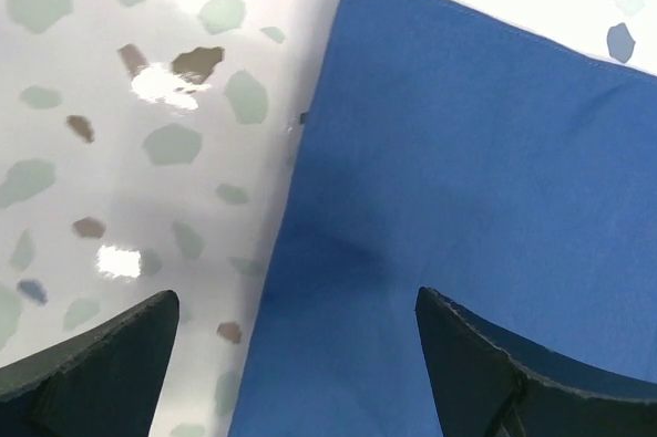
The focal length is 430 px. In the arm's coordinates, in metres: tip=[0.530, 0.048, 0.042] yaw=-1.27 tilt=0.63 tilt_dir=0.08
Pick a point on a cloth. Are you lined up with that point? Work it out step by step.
Cloth: pixel (483, 165)
Where the gripper would land, going straight down: (291, 274)
Error right in the image ≈ 0.078 m
Error up in the image ≈ 0.042 m
Image right, in the arm's axes = (cos(yaw), sin(yaw)) = (cos(-1.27), sin(-1.27)) = (0.296, -0.955)
Image up, in the arm's axes = (-sin(yaw), cos(yaw)) = (0.955, 0.296)
Move = error right × image right + error up × image up = 0.078 × (0.296, -0.955) + 0.042 × (0.955, 0.296) = (0.063, -0.062) m
Goal = tip + move = (0.530, 0.048) + (0.063, -0.062) = (0.593, -0.014) m
Distance to move = √(0.063² + (-0.062)²) = 0.088 m
Lined up (within 0.02 m)? 0.088 ≥ 0.02, so no
